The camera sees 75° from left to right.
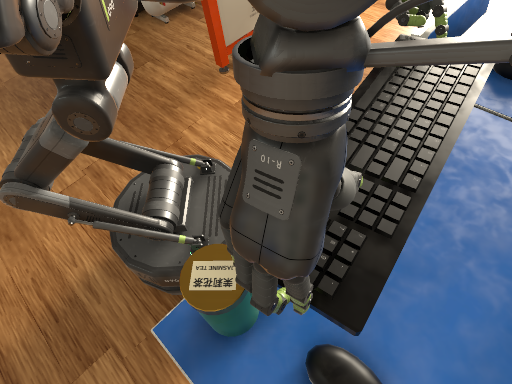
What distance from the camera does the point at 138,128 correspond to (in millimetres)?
1858

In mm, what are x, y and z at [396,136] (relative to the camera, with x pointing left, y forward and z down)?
(-160, 378, -63)

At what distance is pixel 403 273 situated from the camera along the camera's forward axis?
1.552ft

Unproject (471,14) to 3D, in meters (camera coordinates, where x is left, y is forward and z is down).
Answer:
(-0.553, 0.852, -0.456)

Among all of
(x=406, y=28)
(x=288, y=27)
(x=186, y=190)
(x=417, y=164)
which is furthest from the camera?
(x=406, y=28)

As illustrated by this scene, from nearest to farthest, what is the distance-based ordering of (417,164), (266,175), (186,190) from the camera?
(266,175)
(417,164)
(186,190)

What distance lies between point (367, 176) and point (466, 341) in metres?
0.257

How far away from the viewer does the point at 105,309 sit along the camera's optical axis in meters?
1.272

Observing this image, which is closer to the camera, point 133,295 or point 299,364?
point 299,364

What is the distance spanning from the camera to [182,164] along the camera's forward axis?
1323mm

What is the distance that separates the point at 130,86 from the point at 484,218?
208.5 cm

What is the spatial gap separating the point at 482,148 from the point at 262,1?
0.611 m

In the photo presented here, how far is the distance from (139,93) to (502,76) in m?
1.870

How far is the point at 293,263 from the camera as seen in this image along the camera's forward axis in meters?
0.198

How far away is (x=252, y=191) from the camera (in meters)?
0.198

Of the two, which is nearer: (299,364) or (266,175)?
(266,175)

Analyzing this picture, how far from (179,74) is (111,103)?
150.9 cm

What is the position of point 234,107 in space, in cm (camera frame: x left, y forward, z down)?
(12.1, 186.9, -47.6)

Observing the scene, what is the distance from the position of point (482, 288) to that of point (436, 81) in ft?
0.930

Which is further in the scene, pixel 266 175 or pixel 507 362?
pixel 507 362

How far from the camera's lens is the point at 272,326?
0.452 m

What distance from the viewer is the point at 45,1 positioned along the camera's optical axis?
413mm

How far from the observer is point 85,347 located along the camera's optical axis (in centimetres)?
119.9
